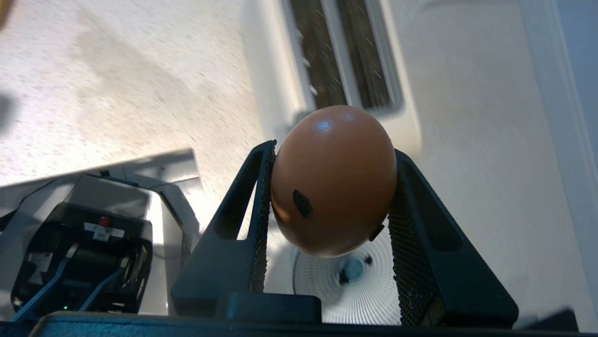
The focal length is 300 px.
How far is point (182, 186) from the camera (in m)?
0.38
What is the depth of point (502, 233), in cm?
49.5
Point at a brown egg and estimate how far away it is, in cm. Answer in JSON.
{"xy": [335, 163], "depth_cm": 8.8}
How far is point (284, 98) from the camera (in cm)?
26.1
